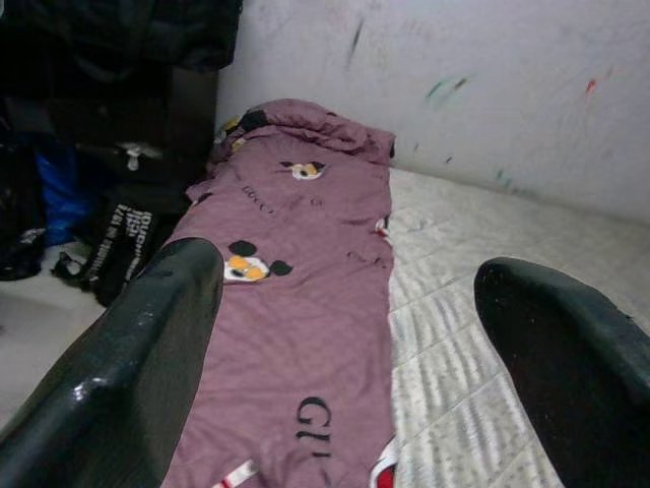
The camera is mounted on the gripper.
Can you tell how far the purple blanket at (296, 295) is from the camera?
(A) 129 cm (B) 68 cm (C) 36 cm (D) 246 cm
B
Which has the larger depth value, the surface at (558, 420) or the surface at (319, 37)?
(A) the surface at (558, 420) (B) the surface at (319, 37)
B
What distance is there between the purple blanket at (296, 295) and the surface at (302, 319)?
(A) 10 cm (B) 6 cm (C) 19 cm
B
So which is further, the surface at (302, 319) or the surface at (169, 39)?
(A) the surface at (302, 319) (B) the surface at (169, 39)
B
